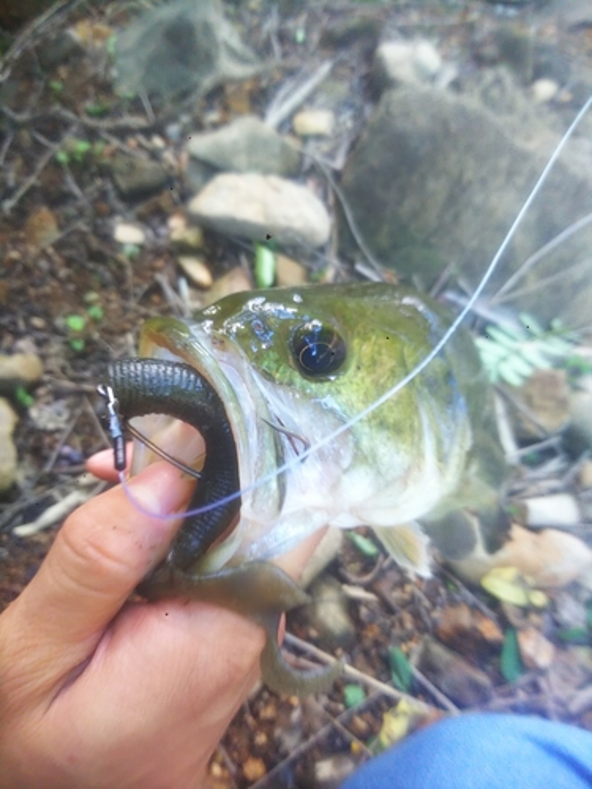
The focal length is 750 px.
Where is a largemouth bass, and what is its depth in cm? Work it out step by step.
Position in the image: (321, 398)
Edges: (112, 376), (504, 464)
Apparent size = √((504 − 112)² + (464 − 376)²) = 402 px
True size ≈ 11.1 cm
Distance from the camera = focal length × true size / apparent size = 750 × 11.1 / 402 = 20.7 cm
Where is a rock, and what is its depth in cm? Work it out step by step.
Position in the image: (261, 210)
Edges: (194, 198), (329, 221)
Apparent size = √((329 − 194)² + (221 − 198)²) = 137 px
True size ≈ 7.9 cm
Distance from the camera = focal length × true size / apparent size = 750 × 7.9 / 137 = 43.2 cm
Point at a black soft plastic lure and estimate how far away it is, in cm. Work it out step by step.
Position in the image: (213, 523)
Edges: (141, 358), (289, 693)
Apparent size = √((289 − 141)² + (693 − 358)²) = 366 px
True size ≈ 9.2 cm
Distance from the camera = focal length × true size / apparent size = 750 × 9.2 / 366 = 18.9 cm
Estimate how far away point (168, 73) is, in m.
0.513
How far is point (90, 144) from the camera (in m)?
0.466
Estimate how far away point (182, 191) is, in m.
0.464
